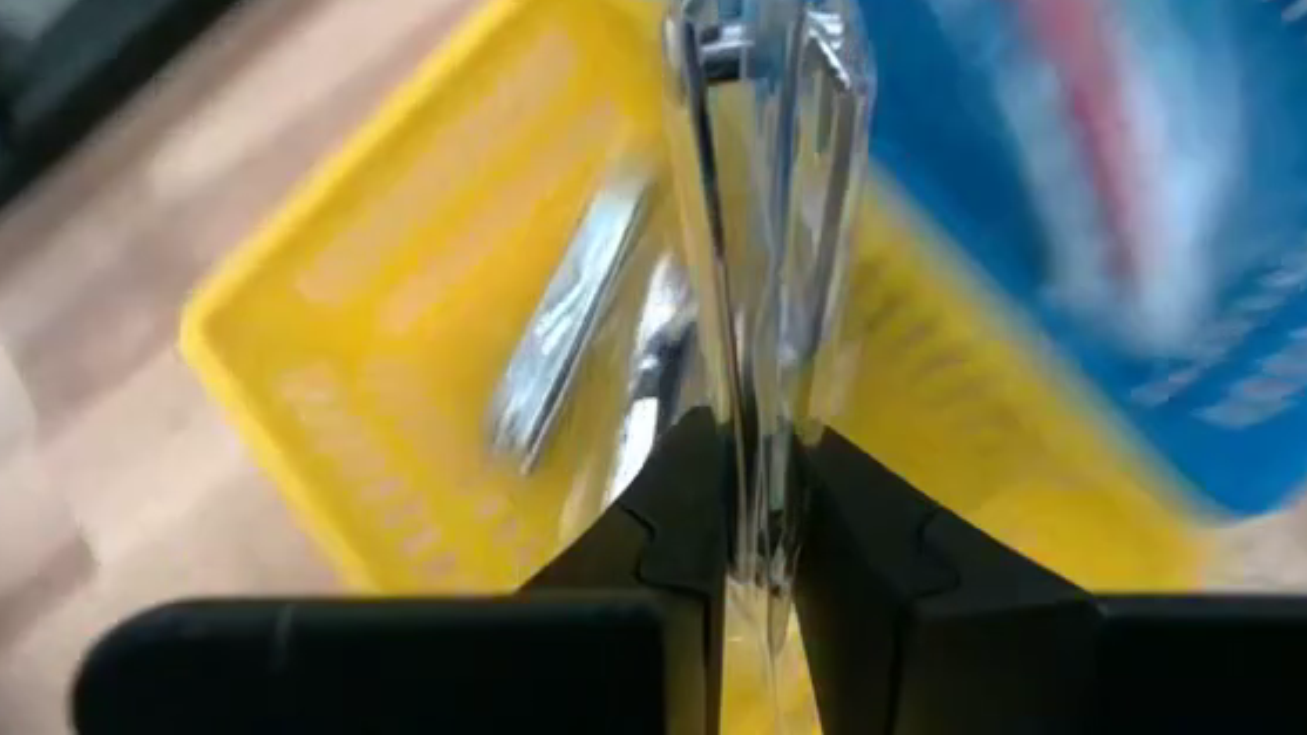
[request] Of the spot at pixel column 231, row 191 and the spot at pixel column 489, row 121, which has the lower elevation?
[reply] spot at pixel column 231, row 191
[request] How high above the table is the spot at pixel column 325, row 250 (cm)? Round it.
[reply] 4
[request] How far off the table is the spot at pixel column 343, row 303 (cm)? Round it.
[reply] 3
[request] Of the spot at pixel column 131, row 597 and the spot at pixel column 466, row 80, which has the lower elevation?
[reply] spot at pixel column 131, row 597
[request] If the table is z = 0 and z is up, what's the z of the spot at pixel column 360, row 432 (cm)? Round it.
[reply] 3
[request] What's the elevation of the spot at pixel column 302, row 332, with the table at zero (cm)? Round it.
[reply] 3
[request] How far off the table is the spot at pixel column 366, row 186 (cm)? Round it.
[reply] 4
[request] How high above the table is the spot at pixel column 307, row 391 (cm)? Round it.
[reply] 3
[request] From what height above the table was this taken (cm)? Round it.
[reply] 18
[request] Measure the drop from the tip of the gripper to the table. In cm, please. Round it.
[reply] 7
